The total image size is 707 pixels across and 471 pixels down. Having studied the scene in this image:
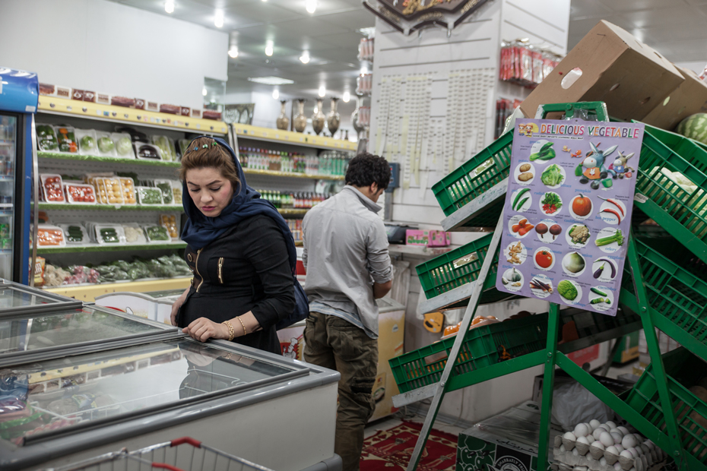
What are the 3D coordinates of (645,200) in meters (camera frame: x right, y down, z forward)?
(1.08, -0.13, 2.13)

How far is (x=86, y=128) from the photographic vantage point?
210 inches

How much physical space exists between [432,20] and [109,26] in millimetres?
4582

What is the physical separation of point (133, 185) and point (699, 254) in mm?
4847

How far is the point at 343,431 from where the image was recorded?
312 cm

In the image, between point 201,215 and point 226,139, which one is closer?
point 201,215

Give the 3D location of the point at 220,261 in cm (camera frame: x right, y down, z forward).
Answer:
(-47, 9, 201)

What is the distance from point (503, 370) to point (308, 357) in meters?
1.20

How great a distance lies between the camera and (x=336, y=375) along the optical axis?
4.84 ft

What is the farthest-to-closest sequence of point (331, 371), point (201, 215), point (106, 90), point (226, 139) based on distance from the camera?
point (106, 90)
point (226, 139)
point (201, 215)
point (331, 371)

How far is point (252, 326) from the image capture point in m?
1.93

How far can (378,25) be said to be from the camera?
4.88 m

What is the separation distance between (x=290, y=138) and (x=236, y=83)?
26.9 feet

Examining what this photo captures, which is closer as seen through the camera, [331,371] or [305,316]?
[331,371]

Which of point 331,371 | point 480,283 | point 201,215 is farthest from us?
point 480,283

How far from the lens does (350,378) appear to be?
3158 millimetres

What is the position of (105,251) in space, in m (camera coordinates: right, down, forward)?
(-2.41, 0.15, 5.58)

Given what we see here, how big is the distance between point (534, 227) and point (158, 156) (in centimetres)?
424

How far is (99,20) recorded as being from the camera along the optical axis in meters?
7.01

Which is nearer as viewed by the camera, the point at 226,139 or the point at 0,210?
the point at 0,210

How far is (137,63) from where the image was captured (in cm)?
738

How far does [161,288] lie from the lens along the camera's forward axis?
5.42 metres

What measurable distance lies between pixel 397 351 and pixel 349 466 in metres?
1.39
